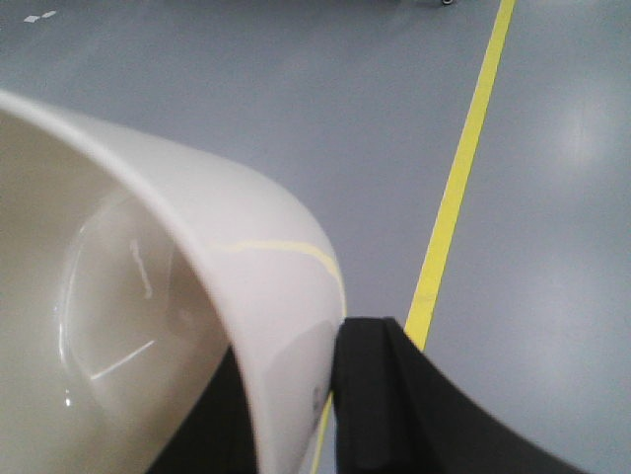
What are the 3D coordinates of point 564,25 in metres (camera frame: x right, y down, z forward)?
(0.930, -0.721, 1.817)

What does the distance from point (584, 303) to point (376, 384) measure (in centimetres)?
125.7

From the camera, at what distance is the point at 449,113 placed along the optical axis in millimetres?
1634

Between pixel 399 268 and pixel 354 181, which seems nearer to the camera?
pixel 399 268

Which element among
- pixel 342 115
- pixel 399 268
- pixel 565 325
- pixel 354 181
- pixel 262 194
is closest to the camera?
pixel 262 194

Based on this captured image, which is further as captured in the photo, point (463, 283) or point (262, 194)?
point (463, 283)

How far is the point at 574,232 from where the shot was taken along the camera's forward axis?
1285mm

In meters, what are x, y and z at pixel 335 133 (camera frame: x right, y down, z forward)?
(0.075, -0.294, 1.665)

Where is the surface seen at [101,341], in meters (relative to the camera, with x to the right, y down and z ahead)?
(-0.072, 0.041, 0.165)

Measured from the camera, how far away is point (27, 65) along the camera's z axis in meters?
2.146

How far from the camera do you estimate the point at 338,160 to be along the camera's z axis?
1.582 metres

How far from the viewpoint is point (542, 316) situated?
1.174 meters

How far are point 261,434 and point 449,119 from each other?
163.7cm

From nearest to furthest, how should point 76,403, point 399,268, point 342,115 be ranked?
point 76,403, point 399,268, point 342,115

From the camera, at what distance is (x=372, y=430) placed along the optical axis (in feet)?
0.282

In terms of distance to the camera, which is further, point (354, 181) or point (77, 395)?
point (354, 181)

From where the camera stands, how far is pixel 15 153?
0.130m

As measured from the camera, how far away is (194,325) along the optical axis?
0.544 ft

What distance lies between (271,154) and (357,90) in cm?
42.8

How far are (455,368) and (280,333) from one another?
112.8 cm

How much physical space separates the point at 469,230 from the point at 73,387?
1295mm

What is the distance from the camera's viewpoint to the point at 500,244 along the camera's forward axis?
131.6cm

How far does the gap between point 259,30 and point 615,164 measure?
56.29 inches
